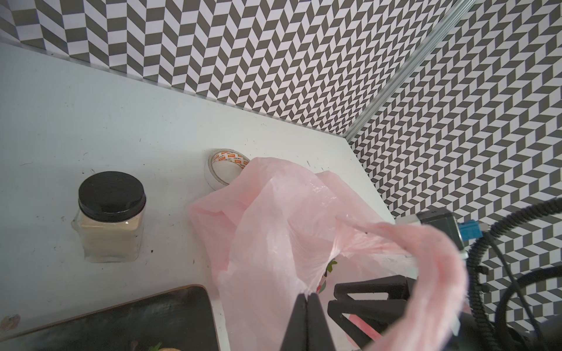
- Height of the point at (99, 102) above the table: 0 centimetres
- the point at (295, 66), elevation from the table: 13 centimetres
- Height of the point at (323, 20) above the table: 24 centimetres
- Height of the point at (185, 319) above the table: 2 centimetres
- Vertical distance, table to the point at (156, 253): 0 centimetres
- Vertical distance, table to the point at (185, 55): 6 centimetres
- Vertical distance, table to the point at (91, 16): 6 centimetres
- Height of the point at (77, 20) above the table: 5 centimetres
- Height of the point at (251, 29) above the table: 16 centimetres
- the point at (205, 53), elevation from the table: 8 centimetres
